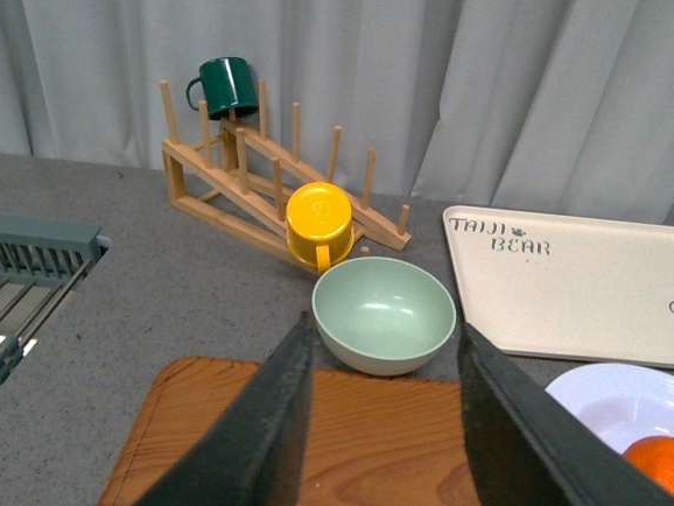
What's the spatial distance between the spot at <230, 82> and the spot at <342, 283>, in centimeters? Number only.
32.7

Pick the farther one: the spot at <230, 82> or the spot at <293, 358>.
spot at <230, 82>

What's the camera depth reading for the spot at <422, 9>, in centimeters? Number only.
56.8

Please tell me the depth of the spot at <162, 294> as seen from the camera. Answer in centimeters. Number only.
51.3

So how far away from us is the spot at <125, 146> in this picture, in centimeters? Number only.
73.2

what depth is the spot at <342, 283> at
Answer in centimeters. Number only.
48.6

